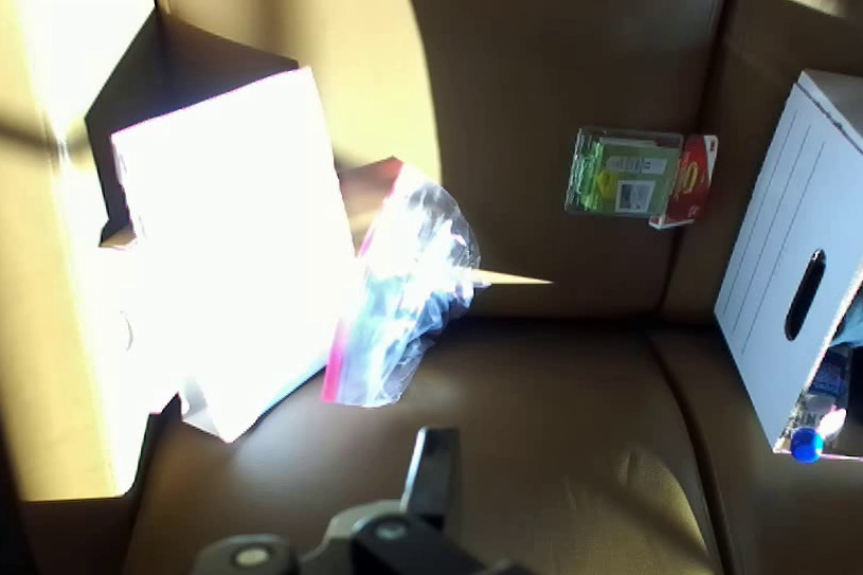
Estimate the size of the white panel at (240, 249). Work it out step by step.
Physical span ≈ 31.1 cm
Edges: (216, 93), (265, 411)
Span in pixels = √((265 - 216)² + (411 - 93)²) = 322 px
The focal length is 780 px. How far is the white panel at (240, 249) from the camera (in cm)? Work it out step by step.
Depth = focal length · physical span / span in pixels = 780 · 31.1 / 322 = 75.3 cm
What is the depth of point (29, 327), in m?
0.628
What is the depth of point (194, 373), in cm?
73.5
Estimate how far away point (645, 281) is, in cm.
102.1
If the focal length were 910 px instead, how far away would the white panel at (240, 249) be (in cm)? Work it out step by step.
Depth = focal length · physical span / span in pixels = 910 · 31.1 / 322 = 87.9 cm
